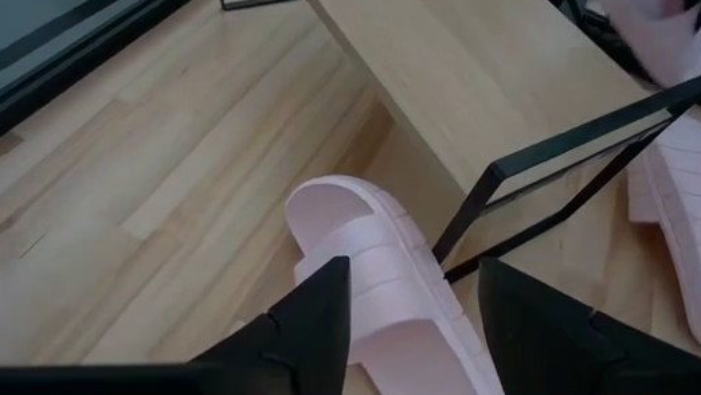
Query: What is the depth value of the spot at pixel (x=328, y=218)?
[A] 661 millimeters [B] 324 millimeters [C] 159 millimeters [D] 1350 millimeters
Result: B
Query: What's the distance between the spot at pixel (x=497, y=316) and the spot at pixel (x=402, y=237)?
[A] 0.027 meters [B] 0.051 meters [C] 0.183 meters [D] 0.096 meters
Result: C
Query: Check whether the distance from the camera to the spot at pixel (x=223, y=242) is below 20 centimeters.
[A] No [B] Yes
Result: A
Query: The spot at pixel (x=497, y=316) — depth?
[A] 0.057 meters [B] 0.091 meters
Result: B
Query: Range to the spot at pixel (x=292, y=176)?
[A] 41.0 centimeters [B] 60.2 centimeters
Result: A
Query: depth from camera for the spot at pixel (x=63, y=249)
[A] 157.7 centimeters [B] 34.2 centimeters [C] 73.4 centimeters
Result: B
